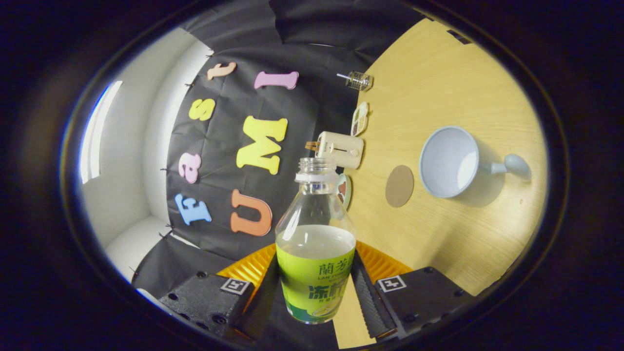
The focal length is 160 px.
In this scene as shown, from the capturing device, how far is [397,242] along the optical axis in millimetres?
269

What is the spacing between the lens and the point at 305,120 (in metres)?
0.794

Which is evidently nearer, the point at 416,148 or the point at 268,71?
the point at 416,148

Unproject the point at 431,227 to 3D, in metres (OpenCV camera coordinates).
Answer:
(0.196, 0.096, 0.200)

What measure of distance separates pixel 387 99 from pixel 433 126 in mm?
283

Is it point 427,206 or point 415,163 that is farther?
point 415,163

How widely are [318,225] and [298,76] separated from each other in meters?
0.994

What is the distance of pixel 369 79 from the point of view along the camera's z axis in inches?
19.45

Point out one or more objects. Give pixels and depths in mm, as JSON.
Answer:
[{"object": "bottle", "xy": [314, 243], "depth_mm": 89}]

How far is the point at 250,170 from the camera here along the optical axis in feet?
2.782

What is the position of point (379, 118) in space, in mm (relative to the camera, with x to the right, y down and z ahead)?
(220, -244, 483)

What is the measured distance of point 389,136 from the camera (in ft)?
1.312

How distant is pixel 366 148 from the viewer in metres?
0.536

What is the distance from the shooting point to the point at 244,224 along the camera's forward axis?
0.888 m

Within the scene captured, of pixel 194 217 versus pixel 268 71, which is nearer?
pixel 268 71

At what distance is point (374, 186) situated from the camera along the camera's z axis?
44.2cm

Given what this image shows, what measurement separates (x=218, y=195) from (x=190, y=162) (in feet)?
1.220

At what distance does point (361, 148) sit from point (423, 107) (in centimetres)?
28.1
